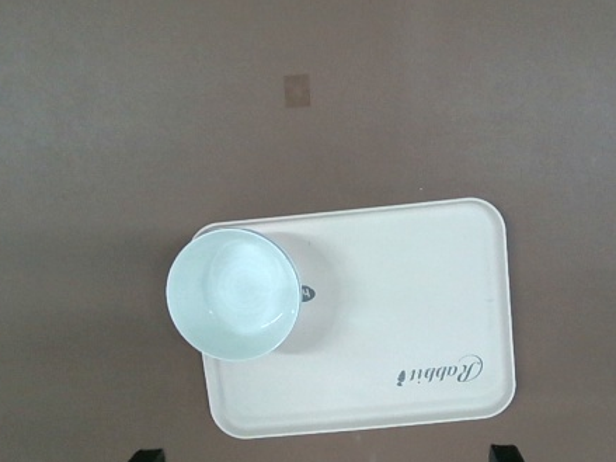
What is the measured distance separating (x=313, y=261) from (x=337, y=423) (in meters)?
0.168

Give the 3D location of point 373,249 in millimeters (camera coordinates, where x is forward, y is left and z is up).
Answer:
(525, -65, -18)

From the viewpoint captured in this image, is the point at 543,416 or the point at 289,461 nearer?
the point at 543,416

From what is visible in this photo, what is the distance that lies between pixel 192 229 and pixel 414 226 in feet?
0.710

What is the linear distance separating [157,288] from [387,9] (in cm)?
34.9

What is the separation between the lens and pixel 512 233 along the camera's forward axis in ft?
1.663

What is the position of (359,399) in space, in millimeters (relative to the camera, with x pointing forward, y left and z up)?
(540, -53, -170)

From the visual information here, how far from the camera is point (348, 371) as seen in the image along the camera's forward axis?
0.539 m

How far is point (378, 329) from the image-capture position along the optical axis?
1.743 ft

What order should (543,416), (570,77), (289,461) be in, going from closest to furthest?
(570,77), (543,416), (289,461)

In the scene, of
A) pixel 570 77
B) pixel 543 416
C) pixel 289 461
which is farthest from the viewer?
pixel 289 461

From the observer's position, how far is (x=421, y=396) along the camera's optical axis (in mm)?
531

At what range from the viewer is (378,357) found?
21.02 inches

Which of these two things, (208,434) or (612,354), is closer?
(612,354)

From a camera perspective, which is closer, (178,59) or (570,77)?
(570,77)

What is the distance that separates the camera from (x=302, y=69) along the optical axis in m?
0.519

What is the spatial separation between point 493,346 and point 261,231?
25.4cm

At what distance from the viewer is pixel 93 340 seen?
0.573m

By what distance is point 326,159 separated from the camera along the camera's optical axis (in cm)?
52.4

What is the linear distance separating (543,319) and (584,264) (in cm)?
6.6

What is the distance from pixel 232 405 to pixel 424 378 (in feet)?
0.648

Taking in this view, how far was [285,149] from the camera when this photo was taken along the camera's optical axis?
0.528 meters

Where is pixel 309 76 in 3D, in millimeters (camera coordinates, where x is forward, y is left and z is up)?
(519, -2, 145)
